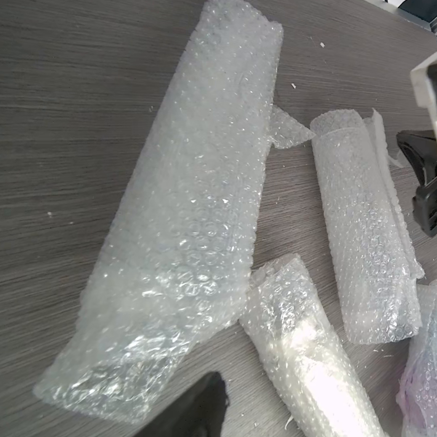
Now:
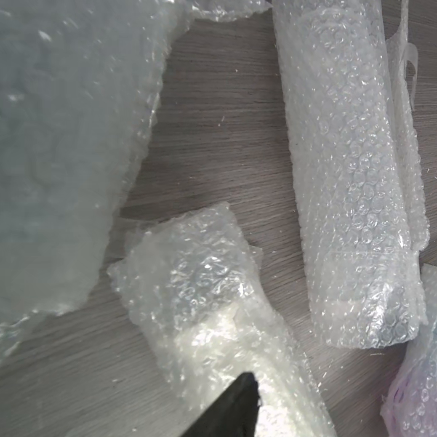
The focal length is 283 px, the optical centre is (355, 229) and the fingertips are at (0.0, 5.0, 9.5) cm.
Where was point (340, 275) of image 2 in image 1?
[368, 295]
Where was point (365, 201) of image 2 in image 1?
[381, 246]
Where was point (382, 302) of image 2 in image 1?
[395, 311]
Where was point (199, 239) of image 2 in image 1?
[291, 277]
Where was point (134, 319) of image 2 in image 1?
[251, 332]
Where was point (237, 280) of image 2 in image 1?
[311, 301]
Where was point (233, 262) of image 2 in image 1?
[308, 289]
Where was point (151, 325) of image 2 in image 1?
[266, 333]
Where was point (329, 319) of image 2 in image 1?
[360, 325]
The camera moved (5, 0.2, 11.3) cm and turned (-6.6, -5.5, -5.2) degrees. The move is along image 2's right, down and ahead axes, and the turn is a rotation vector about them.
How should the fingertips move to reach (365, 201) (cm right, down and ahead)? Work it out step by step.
In image 1: (381, 246)
Lens distortion: small
Without the rotation = (381, 246) rotated by (6.6, 5.5, 5.2) degrees = (408, 217)
Shift in x = 408 - 365 = 43 px
Pixels from centre = 408 - 355 = 53 px
Depth = (focal length × move right - pixels from centre × move ahead) / shift = (283 × 5 - 53 × 11.3) / 43 = (1415 - 598.9) / 43 = 816.1 / 43 = 19.0 cm
Right of the camera = (x - centre x) × depth / focal length = (365 - 355) × 19.0 / 283 = 0.7 cm
Down from the camera = (y - centre y) × depth / focal length = (201 - 229) × 19.0 / 283 = -1.9 cm
Offset = (right, down, depth) - fingertips = (0.7, -1.9, 19.0) - (0.0, 5.0, 9.5) = (0.7, -6.9, 9.5) cm
Is that point where the fingertips would close? no
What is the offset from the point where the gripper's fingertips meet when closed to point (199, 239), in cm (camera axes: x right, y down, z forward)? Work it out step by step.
In image 1: (291, 277)
Lens distortion: small
Without the rotation = (291, 277) rotated by (6.6, 5.5, 5.2) degrees = (317, 239)
Shift in x = 317 - 199 = 118 px
Pixels from centre = 317 - 355 = -38 px
Depth = (focal length × move right - pixels from centre × move ahead) / shift = (283 × 5 - (-38) × 11.3) / 118 = (1415 - (-429.4)) / 118 = 1844.4 / 118 = 15.6 cm
Right of the camera = (x - centre x) × depth / focal length = (199 - 355) × 15.6 / 283 = -8.6 cm
Down from the camera = (y - centre y) × depth / focal length = (239 - 229) × 15.6 / 283 = 0.6 cm
Offset = (right, down, depth) - fingertips = (-8.6, 0.6, 15.6) - (0.0, 5.0, 9.5) = (-8.6, -4.4, 6.1) cm
Is that point where the fingertips would close? no
